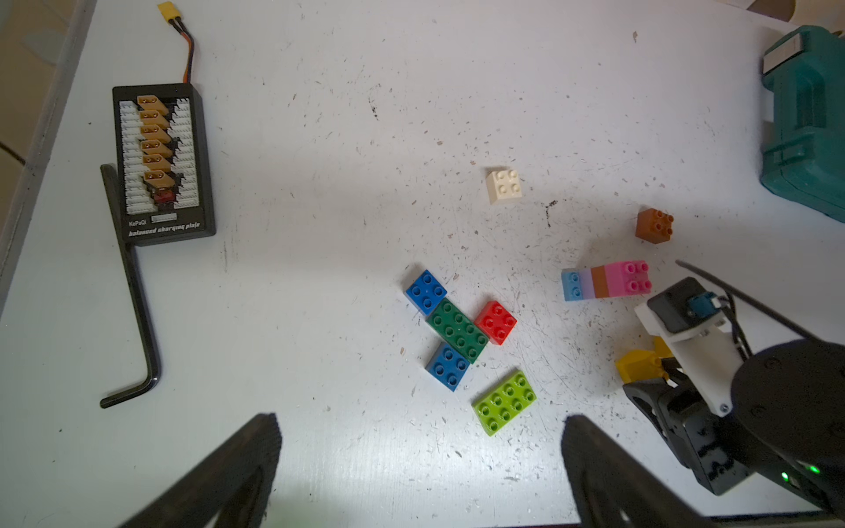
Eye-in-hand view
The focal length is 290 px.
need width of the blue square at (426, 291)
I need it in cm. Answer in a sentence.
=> Width-wise, the blue square at (426, 291) comes in at 3.2 centimetres.
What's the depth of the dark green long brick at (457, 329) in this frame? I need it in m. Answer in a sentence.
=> The dark green long brick at (457, 329) appears at a camera distance of 0.304 metres.
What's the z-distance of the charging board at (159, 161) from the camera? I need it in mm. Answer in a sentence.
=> The charging board at (159, 161) appears at a camera distance of 269 millimetres.
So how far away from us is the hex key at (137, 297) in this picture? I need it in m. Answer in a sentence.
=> Along the camera's viewing axis, the hex key at (137, 297) is 0.263 metres out.
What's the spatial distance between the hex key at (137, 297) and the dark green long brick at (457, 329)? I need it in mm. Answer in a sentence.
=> The real-world distance between the hex key at (137, 297) and the dark green long brick at (457, 329) is approximately 297 millimetres.
